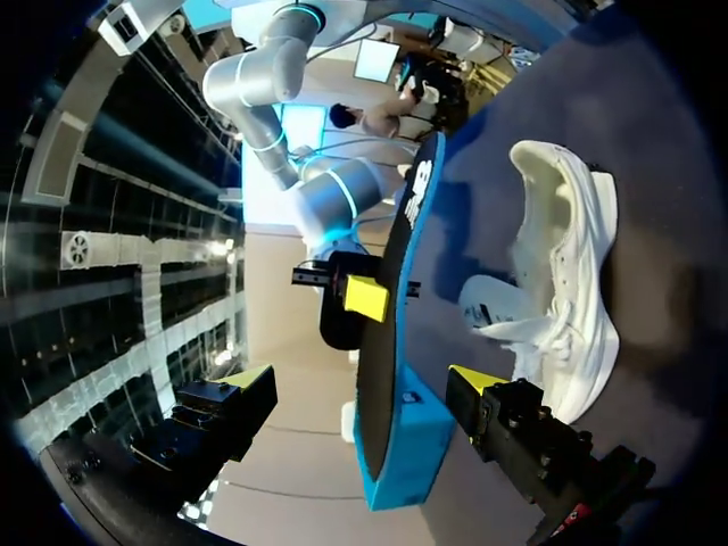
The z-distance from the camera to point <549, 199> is 19.4 centimetres.
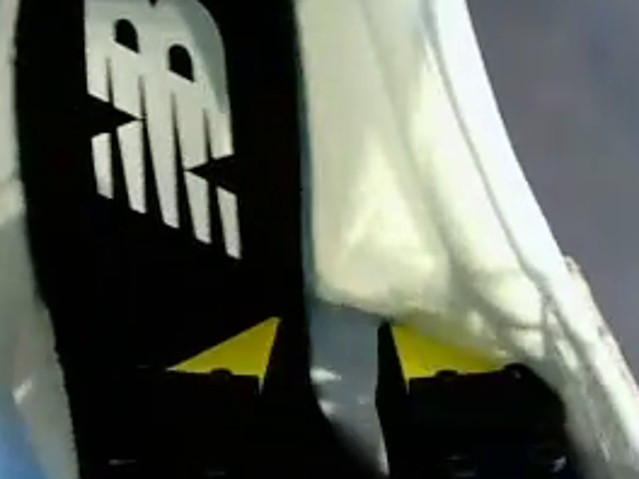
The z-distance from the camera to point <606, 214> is 18.3 centimetres.
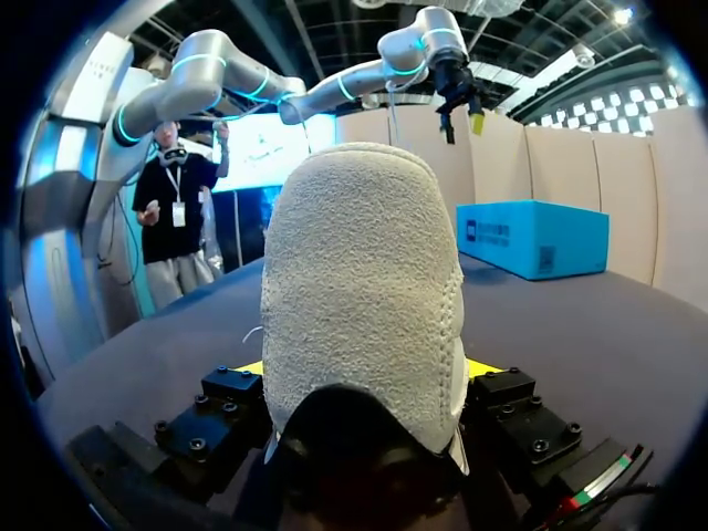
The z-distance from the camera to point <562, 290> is 27.9 centimetres.
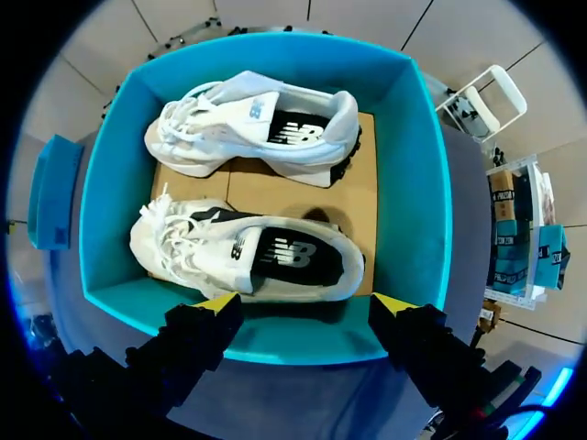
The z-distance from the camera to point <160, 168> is 23.7 centimetres.
